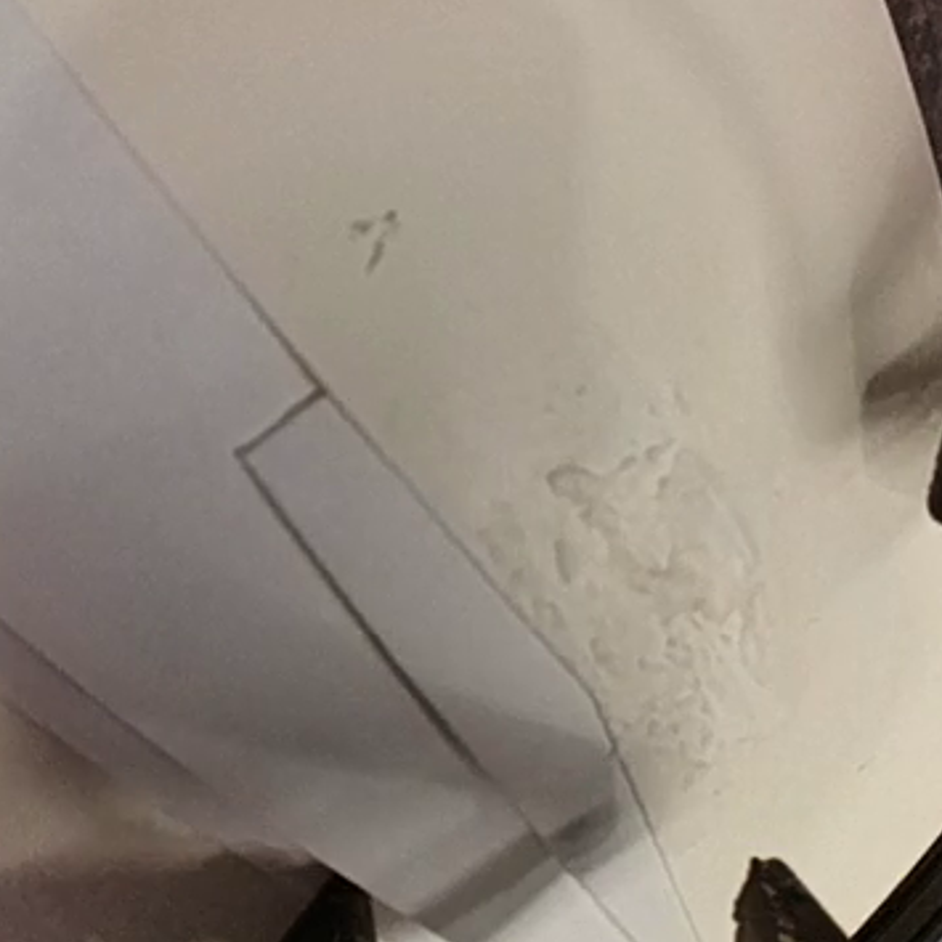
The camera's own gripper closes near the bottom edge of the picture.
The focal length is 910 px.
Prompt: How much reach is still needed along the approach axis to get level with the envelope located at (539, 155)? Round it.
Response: approximately 4 centimeters

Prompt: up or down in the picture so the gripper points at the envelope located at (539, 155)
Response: up

